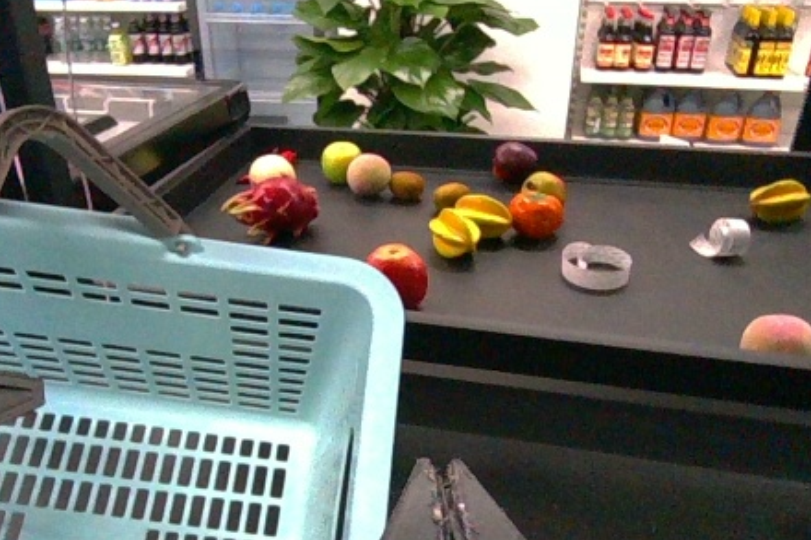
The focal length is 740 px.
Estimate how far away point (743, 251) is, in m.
1.12
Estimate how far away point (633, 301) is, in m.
1.01
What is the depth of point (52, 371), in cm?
50.7
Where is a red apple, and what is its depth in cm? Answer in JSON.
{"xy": [395, 258], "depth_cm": 98.2}
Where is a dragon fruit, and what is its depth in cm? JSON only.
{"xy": [277, 207], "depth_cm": 114.7}
